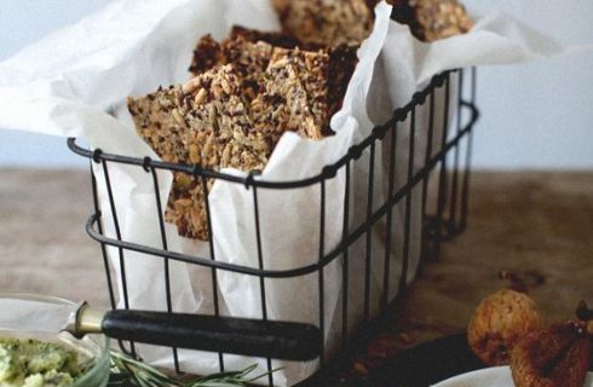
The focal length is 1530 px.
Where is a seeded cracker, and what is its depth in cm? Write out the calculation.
Location: (199, 138)
Opposite edges: (190, 236), (205, 73)
Span in pixels = sqrt((205 - 190)**2 + (236 - 73)**2) = 164 px
Actual span ~ 7.5 cm
Depth = focal length * actual span / span in pixels = 1530 * 7.5 / 164 = 70.0 cm
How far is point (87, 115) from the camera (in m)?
0.675
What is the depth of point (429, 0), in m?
0.787
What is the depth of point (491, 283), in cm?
81.9
